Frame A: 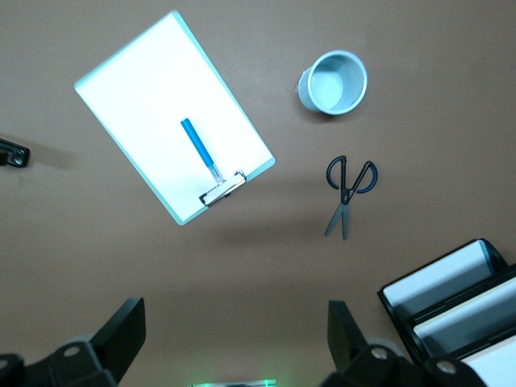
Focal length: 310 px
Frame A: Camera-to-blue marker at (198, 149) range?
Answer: around 556 millimetres
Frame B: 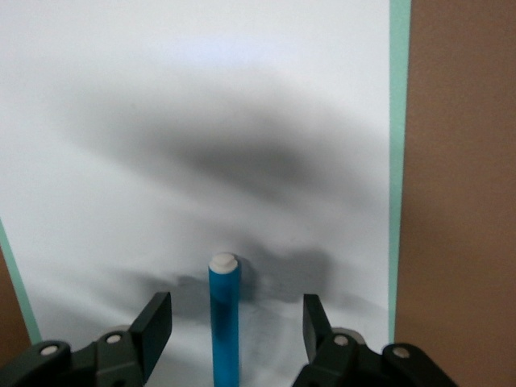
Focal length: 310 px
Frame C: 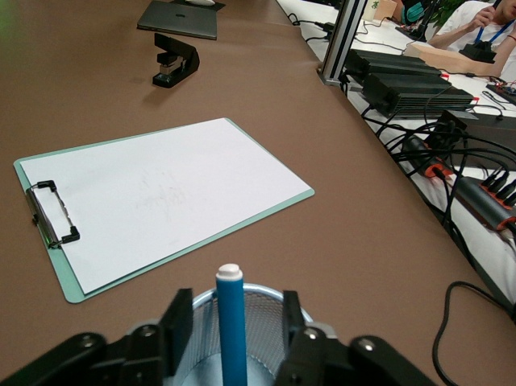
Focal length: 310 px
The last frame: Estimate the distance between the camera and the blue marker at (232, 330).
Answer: around 158 millimetres
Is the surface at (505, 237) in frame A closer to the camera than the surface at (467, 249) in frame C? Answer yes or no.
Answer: no
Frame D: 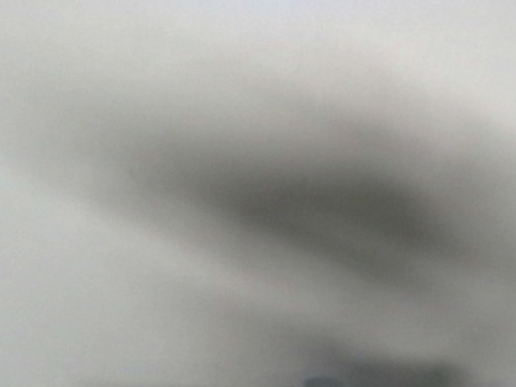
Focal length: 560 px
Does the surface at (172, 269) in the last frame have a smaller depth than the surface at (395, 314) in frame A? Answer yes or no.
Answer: yes
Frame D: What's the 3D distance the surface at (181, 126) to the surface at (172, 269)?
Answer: around 42 millimetres
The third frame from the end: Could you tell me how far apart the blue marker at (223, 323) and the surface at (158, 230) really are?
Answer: around 62 millimetres
